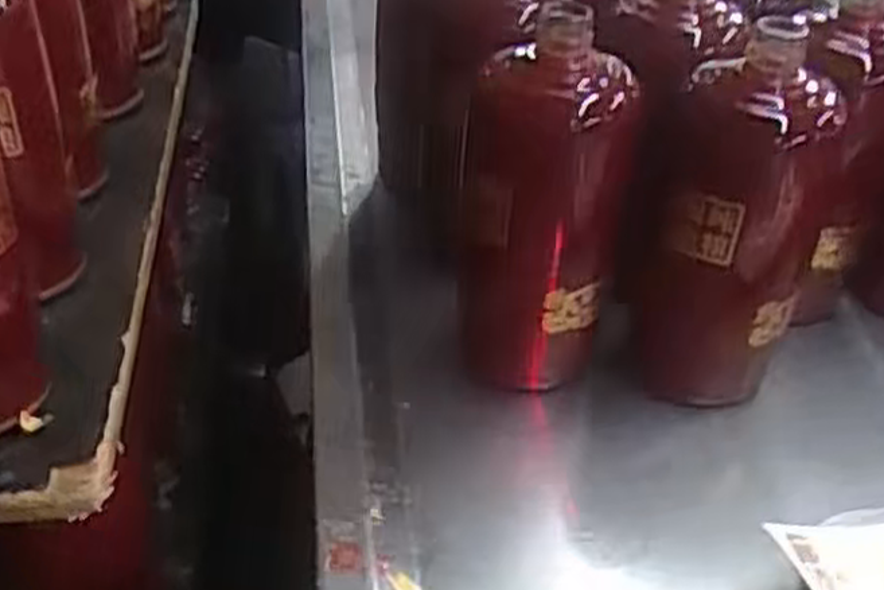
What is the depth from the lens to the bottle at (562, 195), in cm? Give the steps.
Opposite edges: (577, 3), (500, 389)
Physical span across the line of sight ≈ 20.1 cm
Span in pixels = √((577 − 500)² + (389 − 3)²) = 394 px
Focal length ≈ 1060 px
Depth = focal length × physical span / span in pixels = 1060 × 20.1 / 394 = 54.1 cm
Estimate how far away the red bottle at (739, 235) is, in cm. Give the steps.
Opposite edges: (785, 17), (690, 405)
Physical span across the line of sight ≈ 20.5 cm
Span in pixels = √((785 − 690)² + (405 − 17)²) = 399 px
Depth = focal length × physical span / span in pixels = 1060 × 20.5 / 399 = 54.5 cm
